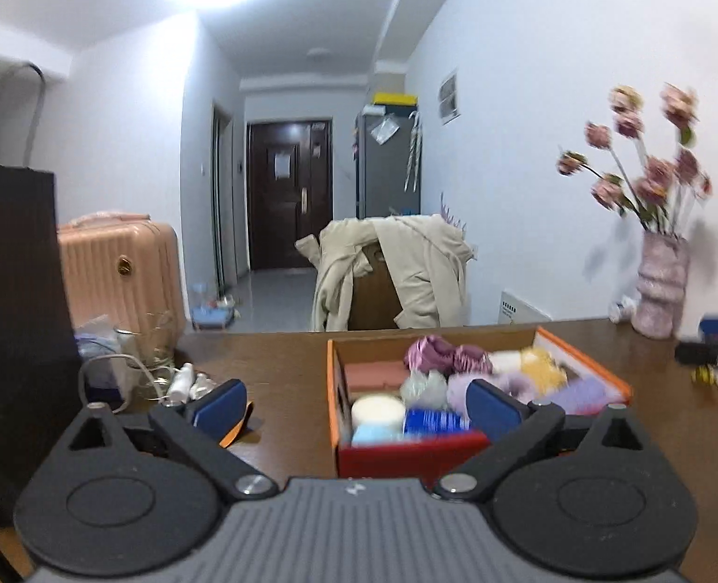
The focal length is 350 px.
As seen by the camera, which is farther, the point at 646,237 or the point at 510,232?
the point at 510,232

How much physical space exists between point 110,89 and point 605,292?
358.7cm

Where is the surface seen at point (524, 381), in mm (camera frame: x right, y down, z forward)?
(218, 118, 414)

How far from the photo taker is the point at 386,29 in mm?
2467

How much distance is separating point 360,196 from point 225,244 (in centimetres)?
180.5

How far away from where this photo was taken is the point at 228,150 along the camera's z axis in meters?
3.749

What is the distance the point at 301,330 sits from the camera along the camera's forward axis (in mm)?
2736

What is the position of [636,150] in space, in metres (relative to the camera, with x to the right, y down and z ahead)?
(0.770, -0.397, 0.683)

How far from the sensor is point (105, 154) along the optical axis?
2.205 metres

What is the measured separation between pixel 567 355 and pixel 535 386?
7.6 cm

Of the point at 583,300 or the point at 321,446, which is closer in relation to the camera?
the point at 321,446

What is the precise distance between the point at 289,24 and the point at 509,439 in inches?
141.75

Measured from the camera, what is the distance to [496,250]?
168.0 cm

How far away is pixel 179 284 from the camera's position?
0.578 meters

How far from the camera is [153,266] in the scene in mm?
474

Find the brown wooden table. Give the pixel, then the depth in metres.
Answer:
[275, 354], 0.587 metres

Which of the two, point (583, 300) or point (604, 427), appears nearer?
point (604, 427)

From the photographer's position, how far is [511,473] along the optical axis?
6.2 cm
